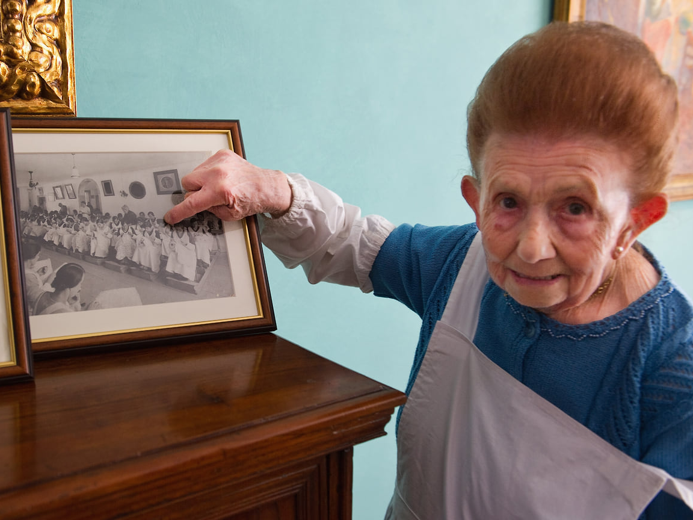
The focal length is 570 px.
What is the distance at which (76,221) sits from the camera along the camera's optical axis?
0.69 m

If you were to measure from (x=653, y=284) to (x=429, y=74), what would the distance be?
0.92 m

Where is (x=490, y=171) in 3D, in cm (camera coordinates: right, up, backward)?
(18, 11, -70)

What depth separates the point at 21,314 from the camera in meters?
0.59

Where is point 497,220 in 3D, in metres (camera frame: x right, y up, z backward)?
(0.18, 0.05, -0.70)

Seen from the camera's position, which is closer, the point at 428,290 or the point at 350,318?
the point at 428,290

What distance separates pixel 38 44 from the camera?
2.73ft

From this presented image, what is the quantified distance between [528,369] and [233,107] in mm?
760

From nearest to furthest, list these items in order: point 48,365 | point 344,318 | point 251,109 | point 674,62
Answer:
point 48,365
point 251,109
point 344,318
point 674,62

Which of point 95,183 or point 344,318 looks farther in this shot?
point 344,318

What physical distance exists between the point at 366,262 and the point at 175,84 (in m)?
0.50

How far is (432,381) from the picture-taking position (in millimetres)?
851

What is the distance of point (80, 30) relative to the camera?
96cm

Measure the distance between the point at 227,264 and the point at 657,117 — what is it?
54cm

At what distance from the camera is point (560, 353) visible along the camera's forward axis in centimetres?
76

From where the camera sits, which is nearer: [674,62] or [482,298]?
[482,298]

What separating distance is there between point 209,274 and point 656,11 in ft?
6.81

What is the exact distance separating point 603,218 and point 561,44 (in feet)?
0.66

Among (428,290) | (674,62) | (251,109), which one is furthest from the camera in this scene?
(674,62)

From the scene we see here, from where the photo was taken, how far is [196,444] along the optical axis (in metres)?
0.47

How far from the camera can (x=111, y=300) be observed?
2.23 feet

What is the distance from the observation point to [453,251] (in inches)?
36.9

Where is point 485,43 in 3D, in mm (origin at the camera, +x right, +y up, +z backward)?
(388, 606, -1611)
